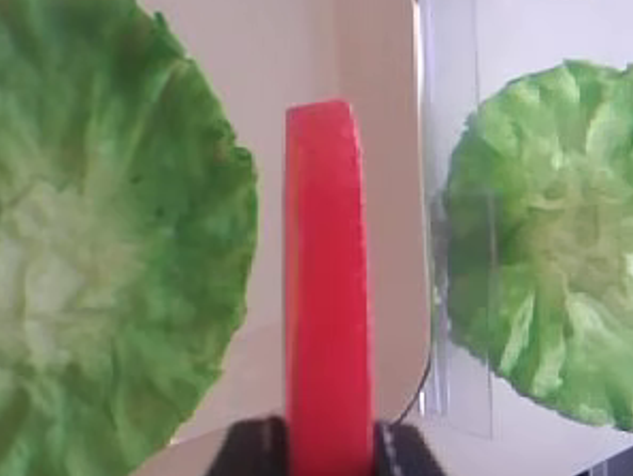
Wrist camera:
the point at 617,338 observed depth	336 millimetres
depth order the point at 231,220 vs the point at 604,92 - farther	the point at 604,92
the point at 65,216 distance from the point at 617,338	187 millimetres
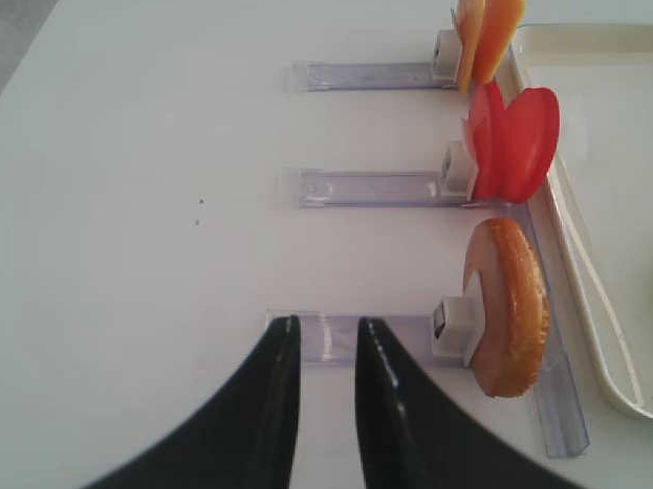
the point at 569,191 observed depth	396 millimetres
depth order the point at 591,126 vs the point at 289,458 - farther	the point at 591,126
the point at 378,419 distance from the point at 591,126	425 millimetres
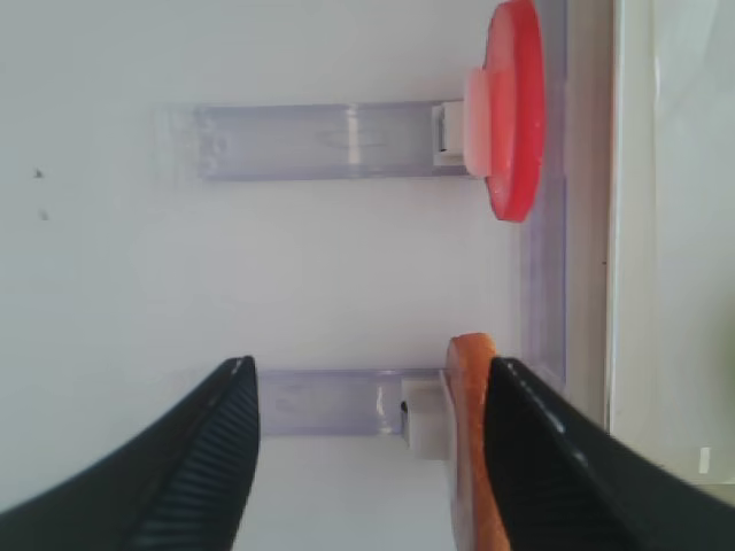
the point at 366,209 observed depth	267 millimetres
the point at 378,437 distance from the point at 379,198	120 millimetres
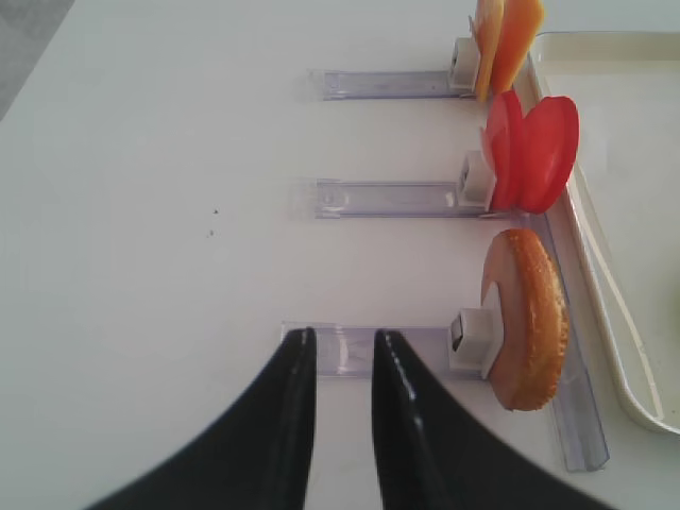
the point at 402,164 observed depth	426 millimetres
the point at 32,220 distance from the point at 96,432	183 millimetres
